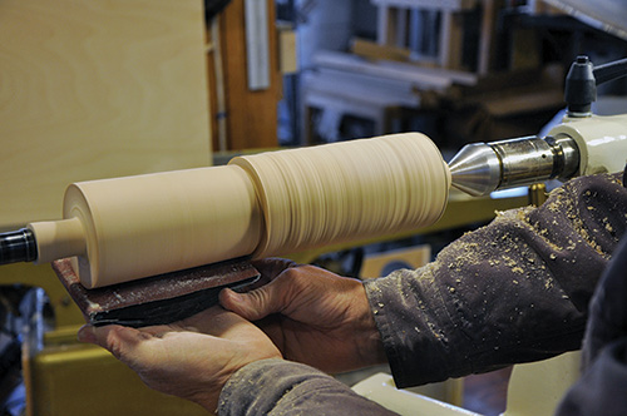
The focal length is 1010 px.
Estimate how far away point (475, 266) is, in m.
1.028
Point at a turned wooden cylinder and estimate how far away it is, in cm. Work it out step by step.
Pixel: (247, 208)
Edge pixels: (40, 242), (447, 174)
Size in the image = √((447 - 40)² + (242 - 174)²) = 413 px
True size ≈ 39.1 cm
Distance = focal length · true size / size in the image = 1010 · 39.1 / 413 = 95.6 cm
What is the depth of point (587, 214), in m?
1.003
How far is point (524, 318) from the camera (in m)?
1.004
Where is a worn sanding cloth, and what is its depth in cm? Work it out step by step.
Pixel: (156, 293)
Edge pixels: (75, 301), (258, 276)
Size in the image = √((258 - 75)² + (301 - 276)²) = 185 px
True size ≈ 17.4 cm
Distance = focal length · true size / size in the image = 1010 · 17.4 / 185 = 95.0 cm
